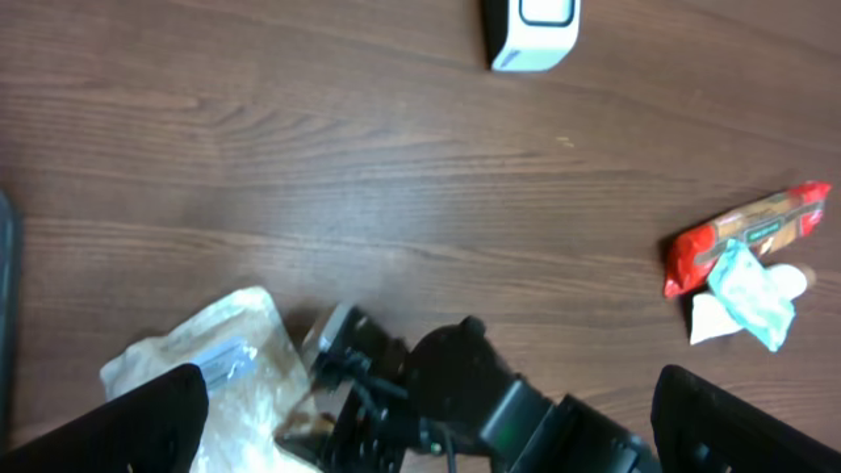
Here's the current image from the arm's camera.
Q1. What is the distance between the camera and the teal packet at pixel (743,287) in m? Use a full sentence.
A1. The teal packet at pixel (743,287) is at a depth of 0.543 metres.

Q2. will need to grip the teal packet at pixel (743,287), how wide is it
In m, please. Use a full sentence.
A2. Measured across, the teal packet at pixel (743,287) comes to 0.069 metres.

